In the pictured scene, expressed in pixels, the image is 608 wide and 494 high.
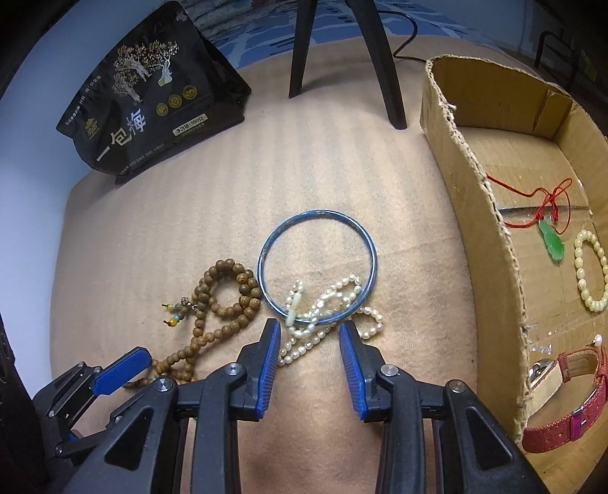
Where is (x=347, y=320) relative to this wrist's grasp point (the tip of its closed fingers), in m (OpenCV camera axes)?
(0.020, -0.008, -0.013)

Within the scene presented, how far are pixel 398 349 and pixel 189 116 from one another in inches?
10.62

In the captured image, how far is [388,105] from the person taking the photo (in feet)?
0.48

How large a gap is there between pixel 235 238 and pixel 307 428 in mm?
130

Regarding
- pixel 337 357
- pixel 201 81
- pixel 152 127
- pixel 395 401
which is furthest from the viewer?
pixel 152 127

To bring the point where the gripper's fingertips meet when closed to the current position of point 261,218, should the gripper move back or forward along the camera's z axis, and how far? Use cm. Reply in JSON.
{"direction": "forward", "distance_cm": 2.7}

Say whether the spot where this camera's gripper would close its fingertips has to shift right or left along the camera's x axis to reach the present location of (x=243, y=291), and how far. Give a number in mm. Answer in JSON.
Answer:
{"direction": "left", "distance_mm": 38}

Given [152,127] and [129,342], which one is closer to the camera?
[129,342]

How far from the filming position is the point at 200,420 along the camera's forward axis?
0.172 ft

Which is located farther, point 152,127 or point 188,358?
point 152,127

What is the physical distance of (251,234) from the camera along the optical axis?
6.06 inches

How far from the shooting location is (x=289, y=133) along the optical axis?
176 millimetres

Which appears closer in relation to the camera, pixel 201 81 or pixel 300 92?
pixel 201 81

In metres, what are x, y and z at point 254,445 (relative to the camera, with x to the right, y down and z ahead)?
(-0.032, 0.113, 0.111)

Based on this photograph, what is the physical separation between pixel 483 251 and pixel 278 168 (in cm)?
14.6

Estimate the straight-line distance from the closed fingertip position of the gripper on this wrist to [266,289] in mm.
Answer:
34

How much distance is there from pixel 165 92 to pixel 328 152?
18.3cm

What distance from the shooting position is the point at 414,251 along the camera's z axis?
0.397 feet

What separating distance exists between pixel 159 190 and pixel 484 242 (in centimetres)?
27.3

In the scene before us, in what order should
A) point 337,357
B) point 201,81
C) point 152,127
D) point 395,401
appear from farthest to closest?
point 152,127
point 201,81
point 337,357
point 395,401

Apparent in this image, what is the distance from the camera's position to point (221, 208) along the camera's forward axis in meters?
0.17

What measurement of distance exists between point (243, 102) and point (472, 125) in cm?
22.5

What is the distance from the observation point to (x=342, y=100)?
0.574ft

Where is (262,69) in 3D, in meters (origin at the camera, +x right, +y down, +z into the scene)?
(-0.060, -0.268, 0.234)

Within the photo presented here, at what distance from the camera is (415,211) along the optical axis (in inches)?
5.03

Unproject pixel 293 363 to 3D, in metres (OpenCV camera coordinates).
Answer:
(-0.007, 0.056, 0.122)

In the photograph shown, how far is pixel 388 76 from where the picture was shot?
0.12 metres
